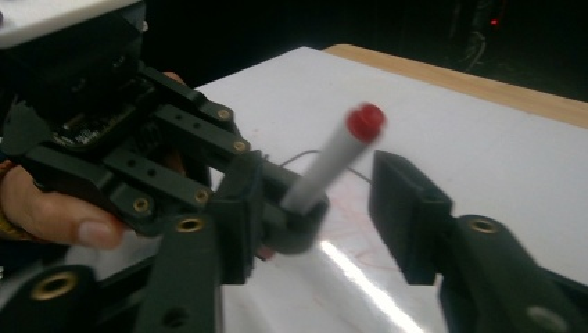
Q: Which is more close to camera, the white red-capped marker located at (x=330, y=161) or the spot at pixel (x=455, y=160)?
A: the white red-capped marker located at (x=330, y=161)
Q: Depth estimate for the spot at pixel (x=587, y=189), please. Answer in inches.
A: 9.3 inches
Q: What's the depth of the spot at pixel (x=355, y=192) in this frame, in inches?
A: 10.3 inches
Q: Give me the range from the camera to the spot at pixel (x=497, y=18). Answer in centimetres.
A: 157.7 centimetres
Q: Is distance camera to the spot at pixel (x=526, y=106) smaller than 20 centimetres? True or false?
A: false
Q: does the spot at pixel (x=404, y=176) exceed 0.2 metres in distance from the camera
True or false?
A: false
